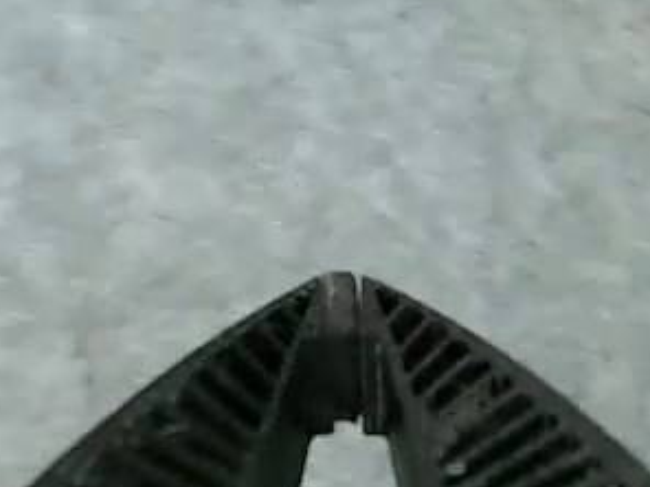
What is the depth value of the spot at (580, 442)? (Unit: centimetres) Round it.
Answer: 10
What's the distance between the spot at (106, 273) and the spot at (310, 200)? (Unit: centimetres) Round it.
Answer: 5
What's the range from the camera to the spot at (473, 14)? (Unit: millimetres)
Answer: 214
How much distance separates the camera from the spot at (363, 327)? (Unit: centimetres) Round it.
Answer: 12
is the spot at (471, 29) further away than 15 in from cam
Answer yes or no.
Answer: no
